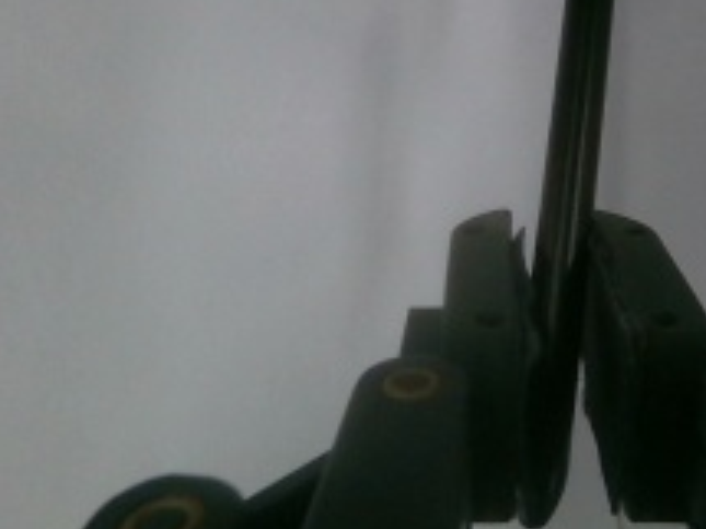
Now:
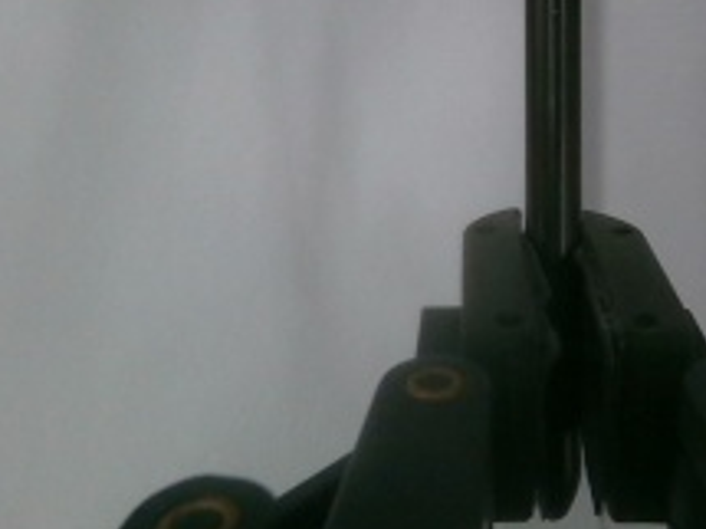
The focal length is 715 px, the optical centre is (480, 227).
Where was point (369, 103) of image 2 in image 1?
[394, 136]
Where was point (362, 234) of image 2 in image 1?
[397, 266]
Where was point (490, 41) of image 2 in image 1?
[508, 65]
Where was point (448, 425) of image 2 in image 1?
on the gripper
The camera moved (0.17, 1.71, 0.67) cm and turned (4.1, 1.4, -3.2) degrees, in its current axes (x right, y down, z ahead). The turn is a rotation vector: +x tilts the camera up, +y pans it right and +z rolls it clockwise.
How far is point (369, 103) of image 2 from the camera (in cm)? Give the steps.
Match in image 1: (394, 136)
Lens distortion: small
Corrected for the turn = (394, 136) rotated by (-4.1, -1.4, 3.2) degrees = (381, 182)
Parallax in y = 182 − 103 = 79 px
Pixels from centre = 182 − 227 = -45 px
Depth = (focal length × move down − pixels from centre × move ahead) ÷ parallax = (715 × 1.71 − (-45) × 0.67) ÷ 79 = (1222.65 − (-30.15)) ÷ 79 = 1252.8 ÷ 79 = 15.9 cm
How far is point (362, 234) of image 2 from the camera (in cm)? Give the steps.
Match in image 1: (397, 266)
Lens distortion: small
Corrected for the turn = (397, 266) rotated by (-4.1, -1.4, 3.2) degrees = (375, 313)
Parallax in y = 313 − 234 = 79 px
Pixels from centre = 313 − 227 = 86 px
Depth = (focal length × move down − pixels from centre × move ahead) ÷ parallax = (715 × 1.71 − 86 × 0.67) ÷ 79 = (1222.65 − 57.62) ÷ 79 = 1165.03 ÷ 79 = 14.7 cm
